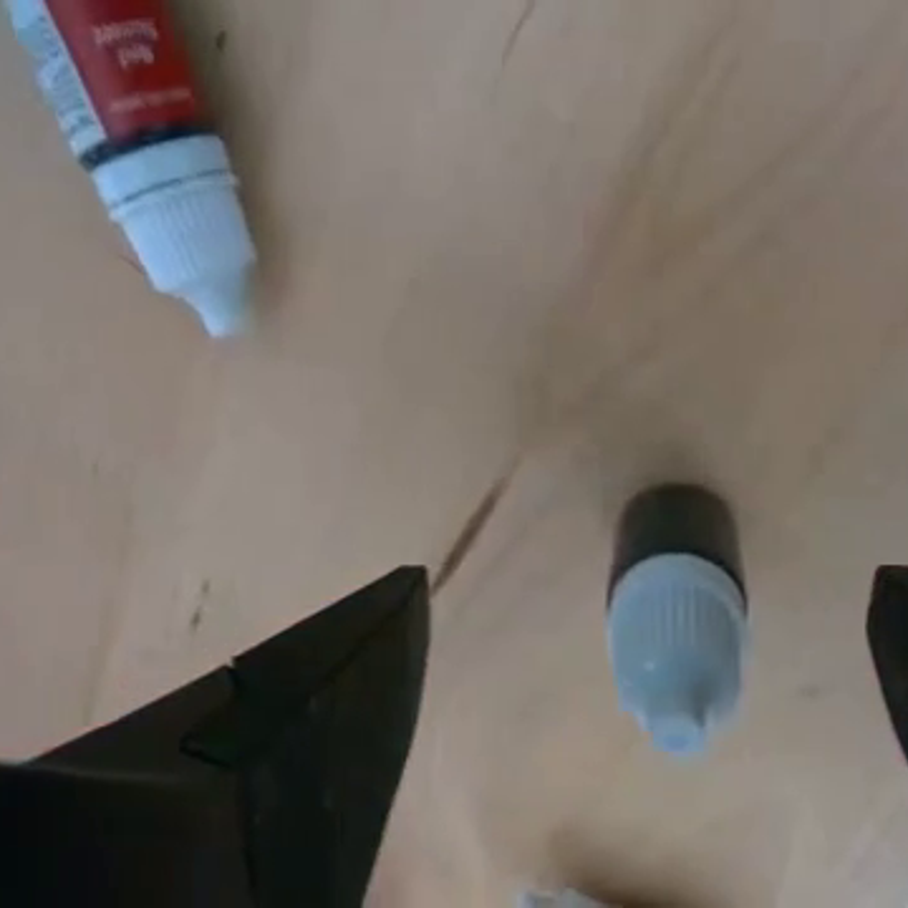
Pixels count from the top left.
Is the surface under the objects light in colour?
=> Yes, it is light wood.
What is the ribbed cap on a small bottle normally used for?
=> It closes the bottle so the contents don't spill or dry out.
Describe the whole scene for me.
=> Two small bottles with pale ribbed caps are on a light wooden surface, one with a red label at the top left and a dark one toward the lower right. Black gripper fingers come in from the left and right edges. Part of something pale shows at the bottom edge.
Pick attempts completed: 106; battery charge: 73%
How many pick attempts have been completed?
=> 106 attempts
Straight-line distance, gripper fingertips to the white cap seen at (674,614)?
=> 1.2 centimetres
